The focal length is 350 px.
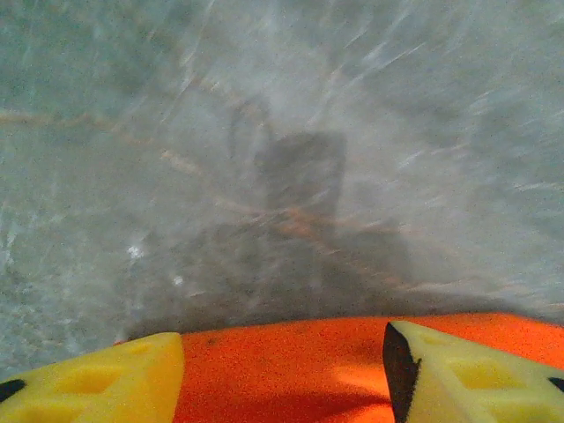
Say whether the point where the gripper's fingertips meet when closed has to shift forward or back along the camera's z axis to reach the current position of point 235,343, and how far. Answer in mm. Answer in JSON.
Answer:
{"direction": "forward", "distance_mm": 22}

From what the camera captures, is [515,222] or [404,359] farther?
[515,222]

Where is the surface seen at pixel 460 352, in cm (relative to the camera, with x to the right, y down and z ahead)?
(3.8, 3.0, 7.2)

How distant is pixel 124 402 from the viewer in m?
0.06

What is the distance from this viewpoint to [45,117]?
4.46 inches

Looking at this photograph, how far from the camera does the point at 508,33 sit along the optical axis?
10.3cm

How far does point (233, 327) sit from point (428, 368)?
0.226 feet

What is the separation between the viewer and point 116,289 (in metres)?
0.12

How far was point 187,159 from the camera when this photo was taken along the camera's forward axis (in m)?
0.11

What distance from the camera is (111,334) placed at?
122 mm

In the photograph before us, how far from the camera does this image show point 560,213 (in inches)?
4.27

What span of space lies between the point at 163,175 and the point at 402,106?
0.08m

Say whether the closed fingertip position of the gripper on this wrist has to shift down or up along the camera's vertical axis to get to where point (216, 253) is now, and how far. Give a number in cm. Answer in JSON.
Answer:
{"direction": "up", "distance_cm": 2.1}

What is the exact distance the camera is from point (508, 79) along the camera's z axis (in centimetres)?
10.4

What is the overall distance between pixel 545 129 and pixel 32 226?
17.0 cm

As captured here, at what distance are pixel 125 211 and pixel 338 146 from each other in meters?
0.07

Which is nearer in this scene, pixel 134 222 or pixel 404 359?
pixel 404 359

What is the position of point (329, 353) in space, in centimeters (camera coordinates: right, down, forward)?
(1.7, 4.6, 11.2)

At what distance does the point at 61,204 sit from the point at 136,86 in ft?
0.15

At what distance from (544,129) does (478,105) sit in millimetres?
21

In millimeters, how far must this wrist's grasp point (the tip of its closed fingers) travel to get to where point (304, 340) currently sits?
23

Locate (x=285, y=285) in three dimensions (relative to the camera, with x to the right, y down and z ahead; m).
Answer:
(0.002, 0.024, 0.116)

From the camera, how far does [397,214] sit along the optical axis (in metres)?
0.11

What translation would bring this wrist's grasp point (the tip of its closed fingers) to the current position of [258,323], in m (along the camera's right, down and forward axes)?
(-0.008, 0.003, 0.025)

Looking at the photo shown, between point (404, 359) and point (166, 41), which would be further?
point (166, 41)
